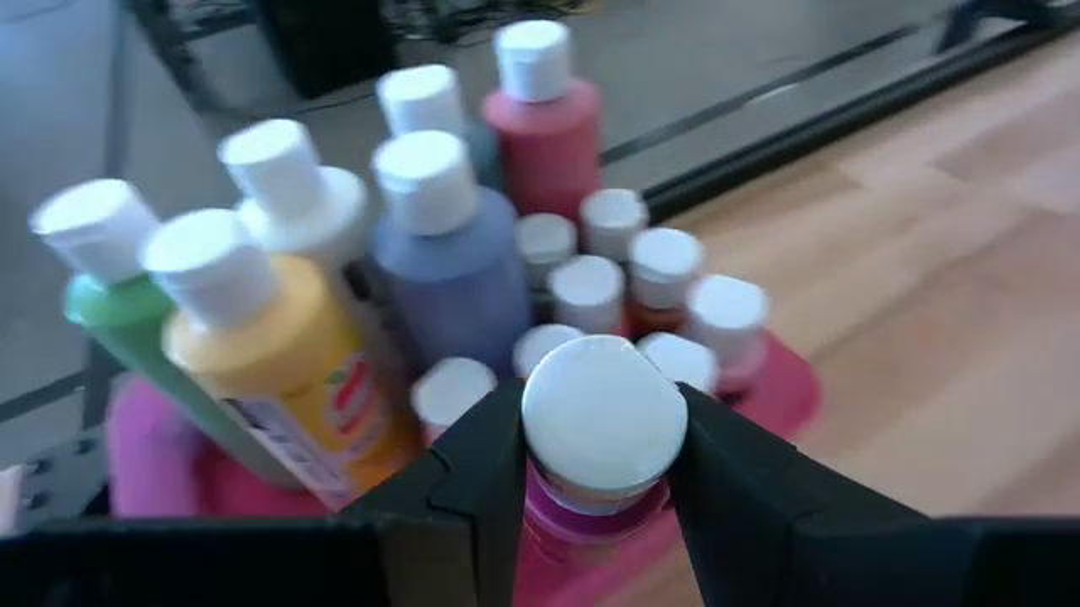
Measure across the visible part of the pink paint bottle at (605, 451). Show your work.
Actual size ≈ 2.3 cm
Endpoints: (530, 451), (679, 451)
Apparent size = 679 - 530 = 149 px
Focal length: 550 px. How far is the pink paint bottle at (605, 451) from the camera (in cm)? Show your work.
Depth = focal length × actual size / apparent size = 550 × 2.3 / 149 = 8.5 cm
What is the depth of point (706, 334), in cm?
19.8
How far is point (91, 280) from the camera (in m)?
0.175
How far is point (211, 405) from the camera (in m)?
0.209
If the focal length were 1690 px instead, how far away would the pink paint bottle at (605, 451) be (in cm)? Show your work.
Depth = focal length × actual size / apparent size = 1690 × 2.3 / 149 = 26.1 cm
